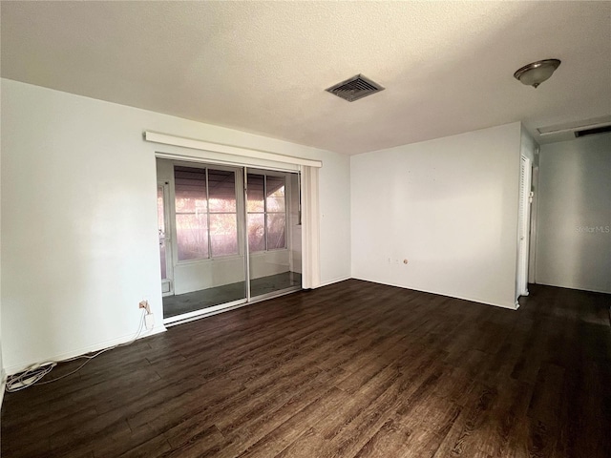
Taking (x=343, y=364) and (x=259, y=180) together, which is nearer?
(x=343, y=364)

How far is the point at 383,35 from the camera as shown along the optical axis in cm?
171

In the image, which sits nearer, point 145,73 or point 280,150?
point 145,73

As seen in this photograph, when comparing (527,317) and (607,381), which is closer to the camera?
(607,381)

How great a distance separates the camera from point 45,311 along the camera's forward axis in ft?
7.84

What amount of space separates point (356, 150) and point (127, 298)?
431 cm

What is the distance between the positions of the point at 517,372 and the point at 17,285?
4417 millimetres

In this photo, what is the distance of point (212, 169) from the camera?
15.6 feet

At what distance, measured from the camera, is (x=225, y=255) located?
5.19m

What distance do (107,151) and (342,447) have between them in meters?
3.31

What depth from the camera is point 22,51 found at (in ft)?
6.00

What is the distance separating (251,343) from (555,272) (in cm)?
555

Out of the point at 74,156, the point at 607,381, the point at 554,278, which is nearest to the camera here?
the point at 607,381

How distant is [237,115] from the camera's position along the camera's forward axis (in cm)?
310

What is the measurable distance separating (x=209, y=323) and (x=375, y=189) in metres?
3.78

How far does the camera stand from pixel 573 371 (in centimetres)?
220

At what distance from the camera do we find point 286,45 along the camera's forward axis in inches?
71.2

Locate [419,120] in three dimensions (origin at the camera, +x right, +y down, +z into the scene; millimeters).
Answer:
(1488, -1413, 3359)

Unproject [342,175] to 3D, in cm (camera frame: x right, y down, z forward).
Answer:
(76, -112, 536)

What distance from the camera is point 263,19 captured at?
157 centimetres

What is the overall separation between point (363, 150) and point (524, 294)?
3699mm

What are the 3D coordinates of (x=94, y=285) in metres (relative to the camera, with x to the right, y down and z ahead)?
(-2.16, 0.58, 2.64)

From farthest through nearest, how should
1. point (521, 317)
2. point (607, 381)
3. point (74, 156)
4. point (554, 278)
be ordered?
point (554, 278), point (521, 317), point (74, 156), point (607, 381)
